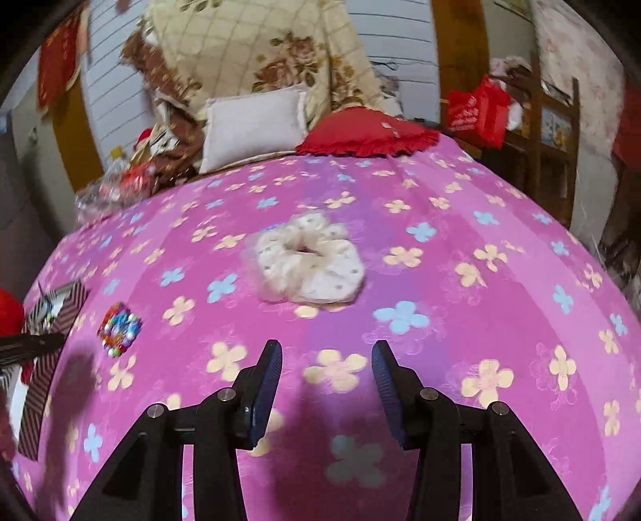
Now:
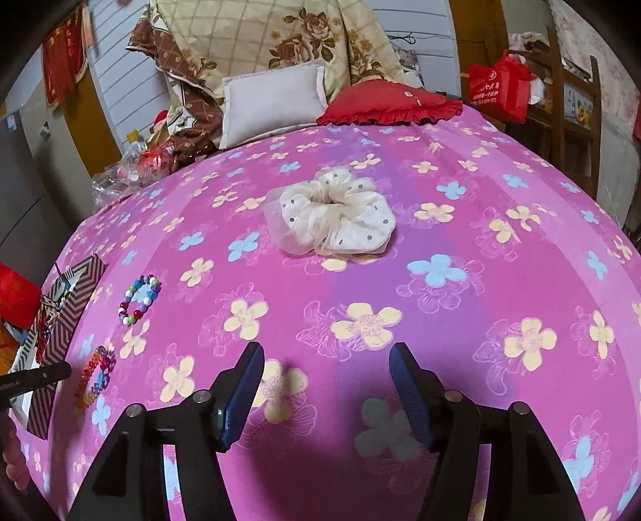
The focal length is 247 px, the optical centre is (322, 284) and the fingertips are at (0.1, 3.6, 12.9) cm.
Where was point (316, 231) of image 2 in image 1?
[290, 279]
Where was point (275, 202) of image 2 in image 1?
[252, 249]
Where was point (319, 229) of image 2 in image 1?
[293, 278]
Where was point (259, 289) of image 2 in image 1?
[238, 332]
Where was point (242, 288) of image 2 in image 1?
[223, 330]
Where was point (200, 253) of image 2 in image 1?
[181, 291]
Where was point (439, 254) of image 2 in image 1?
[405, 301]
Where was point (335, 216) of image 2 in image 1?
[307, 266]
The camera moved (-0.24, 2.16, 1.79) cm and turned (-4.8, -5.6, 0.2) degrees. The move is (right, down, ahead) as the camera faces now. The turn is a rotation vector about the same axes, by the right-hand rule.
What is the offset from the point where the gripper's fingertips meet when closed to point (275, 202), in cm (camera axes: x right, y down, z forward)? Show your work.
In image 1: (252, 249)
Lens distortion: too large to triangulate
Estimated depth ≈ 22.2 cm
Right of the camera ≈ -4.5 cm
Down from the camera ≈ -7.7 cm
Offset = (right, down, depth) - fingertips = (-4.5, -7.7, 22.2) - (0.1, 3.6, 12.9) = (-4.6, -11.3, 9.3) cm
Between the fingers? no
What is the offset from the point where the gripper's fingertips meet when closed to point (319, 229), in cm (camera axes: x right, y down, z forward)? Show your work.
In image 1: (293, 278)
Lens distortion: small
Corrected for the turn = (293, 278) rotated by (4.8, 5.6, -0.2) degrees = (317, 257)
Disparity in y = 257 - 229 = 28 px
Pixels from centre = 257 - 284 = -27 px
Depth = (focal length × move down - pixels from centre × move ahead) / disparity = (247 × 2.16 - (-27) × 1.79) / 28 = (533.52 - (-48.33)) / 28 = 581.85 / 28 = 20.8 cm
Right of the camera = (x - centre x) × depth / focal length = (319 - 322) × 20.8 / 247 = -0.3 cm
Down from the camera = (y - centre y) × depth / focal length = (229 - 284) × 20.8 / 247 = -4.6 cm
Offset = (right, down, depth) - fingertips = (-0.3, -4.6, 20.8) - (0.1, 3.6, 12.9) = (-0.4, -8.2, 7.9) cm
Between the fingers? no
